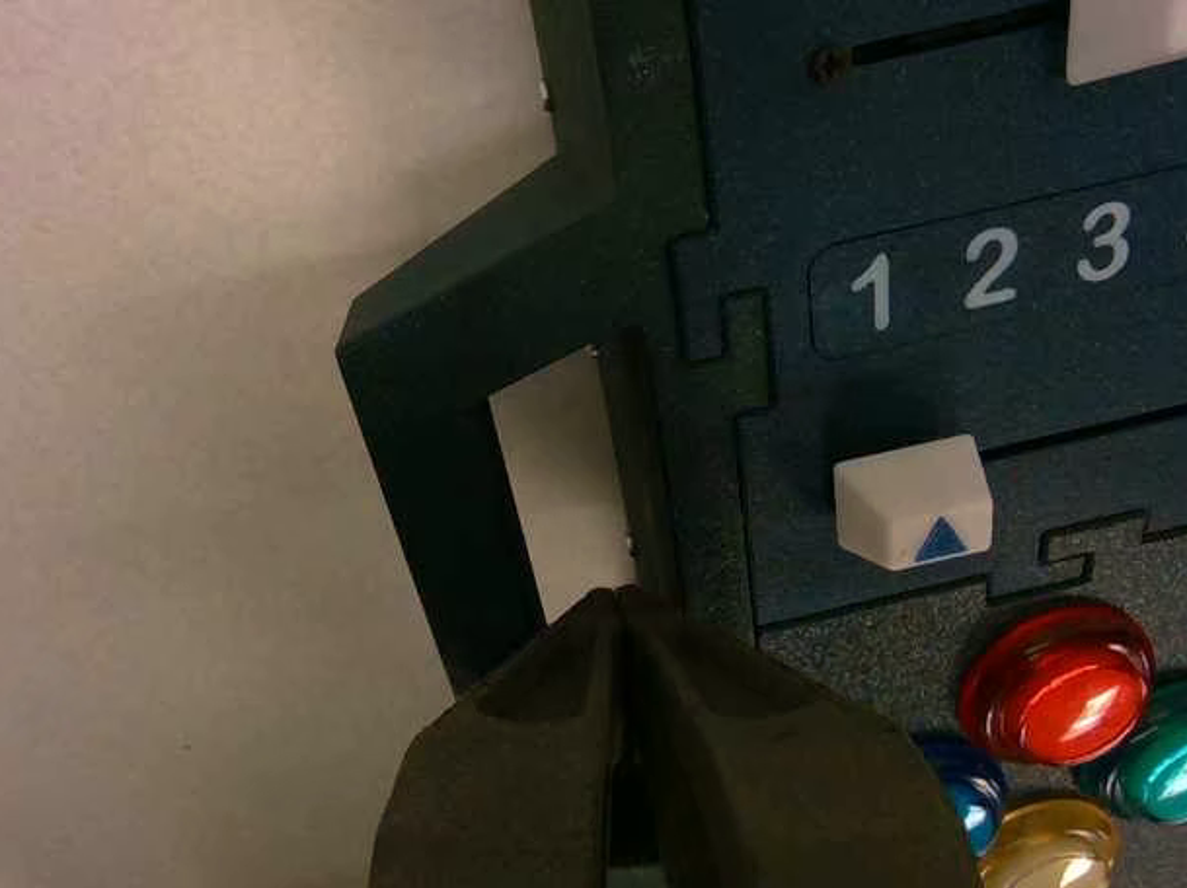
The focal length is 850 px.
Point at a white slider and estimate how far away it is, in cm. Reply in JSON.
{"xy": [913, 503], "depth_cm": 10.6}
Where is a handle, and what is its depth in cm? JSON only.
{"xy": [466, 390], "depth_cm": 10.6}
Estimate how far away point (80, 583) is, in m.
0.21
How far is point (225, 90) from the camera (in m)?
0.16
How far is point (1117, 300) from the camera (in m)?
0.11
